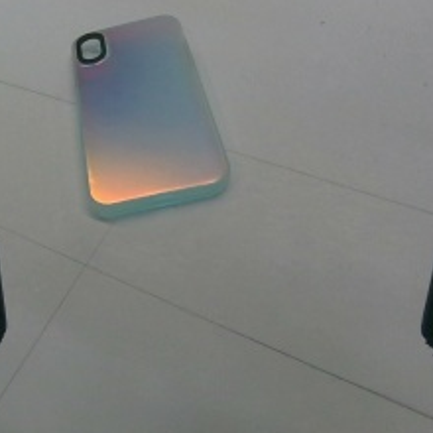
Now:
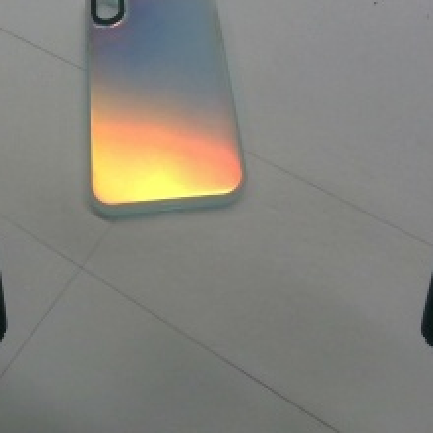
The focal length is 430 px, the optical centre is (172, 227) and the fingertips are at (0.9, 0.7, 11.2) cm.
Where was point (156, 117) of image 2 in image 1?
[141, 130]
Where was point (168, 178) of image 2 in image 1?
[157, 176]
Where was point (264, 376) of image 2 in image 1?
[272, 341]
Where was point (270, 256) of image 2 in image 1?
[261, 234]
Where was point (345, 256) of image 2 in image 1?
[331, 226]
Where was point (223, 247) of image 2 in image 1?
[216, 230]
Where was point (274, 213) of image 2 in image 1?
[259, 197]
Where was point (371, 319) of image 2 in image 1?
[364, 277]
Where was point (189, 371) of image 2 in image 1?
[200, 344]
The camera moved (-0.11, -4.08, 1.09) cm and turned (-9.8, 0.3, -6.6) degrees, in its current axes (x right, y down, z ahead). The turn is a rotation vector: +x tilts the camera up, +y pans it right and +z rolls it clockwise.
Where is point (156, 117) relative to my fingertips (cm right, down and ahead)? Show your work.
Same point in image 1: (141, 130)
Lens distortion: small
Without the rotation = (141, 130) rotated by (9.8, -0.3, 6.6) degrees = (153, 46)
Disparity in y = 46 - 117 = -71 px
Pixels from centre = 46 - 227 = -181 px
Depth = (focal length · move down - pixels from centre · move ahead) / disparity = (430 · (-4.08) - (-181) · 1.09) / (-71) = (-1754.4 - (-197.29)) / (-71) = -1557.11 / (-71) = 21.9 cm
Right of the camera = (x - centre x) · depth / focal length = (156 - 172) · 21.9 / 430 = -0.8 cm
Down from the camera = (y - centre y) · depth / focal length = (117 - 227) · 21.9 / 430 = -5.6 cm
From the fingertips = (right, down, depth) - fingertips = (-0.8, -5.6, 21.9) - (0.9, 0.7, 11.2) = (-1.7, -6.3, 10.7) cm
Is that point where the fingertips would close? no
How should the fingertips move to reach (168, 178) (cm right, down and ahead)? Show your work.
Same point in image 1: (157, 176)
Lens distortion: small
Without the rotation = (157, 176) rotated by (9.8, -0.3, 6.6) degrees = (165, 98)
Disparity in y = 98 - 178 = -80 px
Pixels from centre = 98 - 227 = -129 px
Depth = (focal length · move down - pixels from centre · move ahead) / disparity = (430 · (-4.08) - (-129) · 1.09) / (-80) = (-1754.4 - (-140.61)) / (-80) = -1613.79 / (-80) = 20.2 cm
Right of the camera = (x - centre x) · depth / focal length = (168 - 172) · 20.2 / 430 = -0.2 cm
Down from the camera = (y - centre y) · depth / focal length = (178 - 227) · 20.2 / 430 = -2.3 cm
From the fingertips = (right, down, depth) - fingertips = (-0.2, -2.3, 20.2) - (0.9, 0.7, 11.2) = (-1.1, -3.0, 9.0) cm
Is that point where the fingertips would close? no
